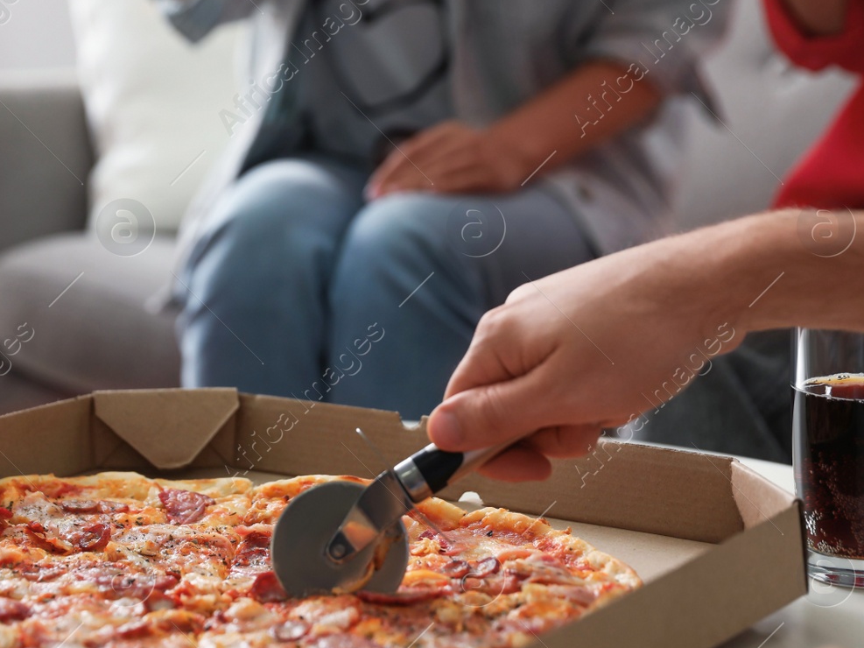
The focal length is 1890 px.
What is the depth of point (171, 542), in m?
0.866
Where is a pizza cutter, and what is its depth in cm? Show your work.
Pixel: (361, 524)
Opposite edges: (277, 578), (504, 447)
Apparent span = √((504 − 277)² + (578 − 447)²) = 262 px
Actual span ≈ 10.9 cm
Distance from the camera = focal length × actual span ÷ apparent span = 1890 × 10.9 ÷ 262 = 78.6 cm
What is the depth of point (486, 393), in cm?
79.6
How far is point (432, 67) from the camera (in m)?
1.426
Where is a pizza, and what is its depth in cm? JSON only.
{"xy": [129, 618], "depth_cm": 77.4}
